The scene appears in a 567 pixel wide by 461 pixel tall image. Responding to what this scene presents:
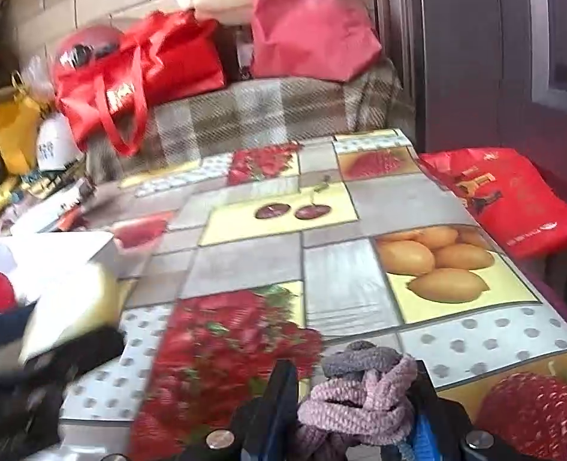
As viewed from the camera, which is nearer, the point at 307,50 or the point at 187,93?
the point at 307,50

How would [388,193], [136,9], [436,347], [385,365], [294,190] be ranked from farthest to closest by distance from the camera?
[136,9] > [294,190] > [388,193] > [436,347] > [385,365]

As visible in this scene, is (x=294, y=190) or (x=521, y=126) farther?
(x=521, y=126)

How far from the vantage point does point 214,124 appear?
755 mm

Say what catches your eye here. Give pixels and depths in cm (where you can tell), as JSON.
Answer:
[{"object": "sponge", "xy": [78, 303]}, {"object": "red bag", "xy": [510, 198], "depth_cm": 53.8}, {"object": "dark door", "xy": [564, 48], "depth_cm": 42.0}]

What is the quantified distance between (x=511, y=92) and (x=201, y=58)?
2.139 feet

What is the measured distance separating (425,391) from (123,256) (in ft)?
1.215

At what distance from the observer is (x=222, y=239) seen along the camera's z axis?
1.218 feet

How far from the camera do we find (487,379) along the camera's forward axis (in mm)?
156

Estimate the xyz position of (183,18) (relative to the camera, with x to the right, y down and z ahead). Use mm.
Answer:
(-235, -459, 689)

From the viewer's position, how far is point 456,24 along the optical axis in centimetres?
60.3

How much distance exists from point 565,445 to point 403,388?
0.349 feet

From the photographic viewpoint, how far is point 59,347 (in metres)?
0.131

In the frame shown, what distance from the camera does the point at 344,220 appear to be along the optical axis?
354 mm

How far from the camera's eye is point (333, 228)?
0.347 metres

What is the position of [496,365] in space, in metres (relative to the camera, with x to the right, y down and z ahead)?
(0.111, 0.070, 0.161)

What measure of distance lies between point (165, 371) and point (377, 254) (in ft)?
0.598

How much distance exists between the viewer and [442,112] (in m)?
0.685
